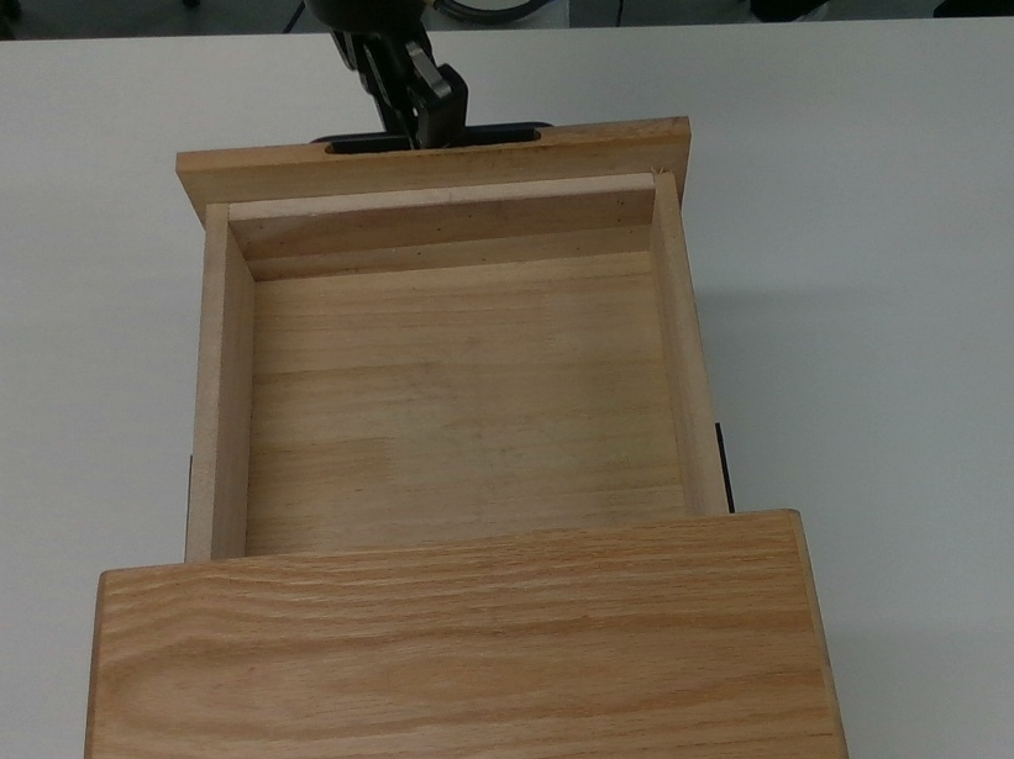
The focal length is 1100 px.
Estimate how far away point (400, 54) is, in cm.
61.0
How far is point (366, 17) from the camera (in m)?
0.59
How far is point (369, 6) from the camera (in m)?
0.58
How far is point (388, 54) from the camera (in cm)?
62.1
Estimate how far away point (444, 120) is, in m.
0.64
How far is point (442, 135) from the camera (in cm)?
66.1
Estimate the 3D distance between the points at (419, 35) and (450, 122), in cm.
6.3
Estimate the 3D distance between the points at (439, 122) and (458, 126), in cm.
2.5
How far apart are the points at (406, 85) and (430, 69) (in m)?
0.05
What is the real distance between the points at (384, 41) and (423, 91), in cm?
3.6
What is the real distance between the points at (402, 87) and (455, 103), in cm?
5.0
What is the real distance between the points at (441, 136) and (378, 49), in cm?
6.2
